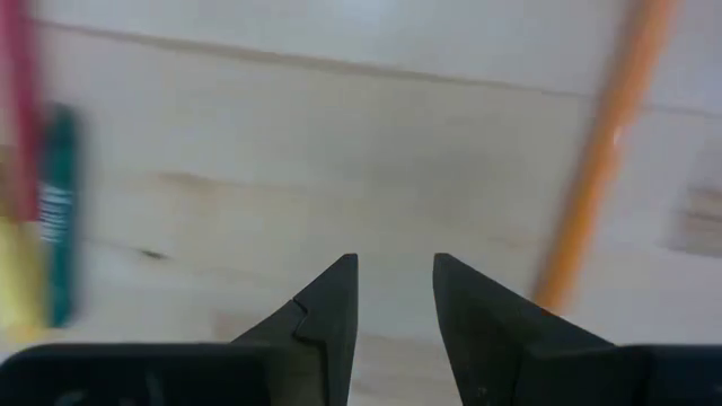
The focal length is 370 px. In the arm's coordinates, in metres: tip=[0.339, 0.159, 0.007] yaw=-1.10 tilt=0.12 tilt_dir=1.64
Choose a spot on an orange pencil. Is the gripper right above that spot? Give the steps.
Orange pencil: at (598, 159)
Going straight down, the gripper lands at: (399, 241)
Offset right in the picture ~ 0.061 m
Offset up in the picture ~ 0.030 m
Picture right, in the arm's axes = (cos(yaw), sin(yaw)) = (cos(-1.10), sin(-1.10)) = (0.454, -0.891)
Picture up, in the arm's axes = (-sin(yaw), cos(yaw)) = (0.891, 0.454)
Move = offset right * picture right + offset up * picture up = 0.061 * (0.454, -0.891) + 0.030 * (0.891, 0.454) = (0.054, -0.041) m
New position = tip + move = (0.339, 0.159) + (0.054, -0.041) = (0.393, 0.118) m
Length of the move = sqrt(0.054**2 + (-0.041)**2) = 0.068 m
Lined up (within 0.02 m)? 0.068 >= 0.02, so no
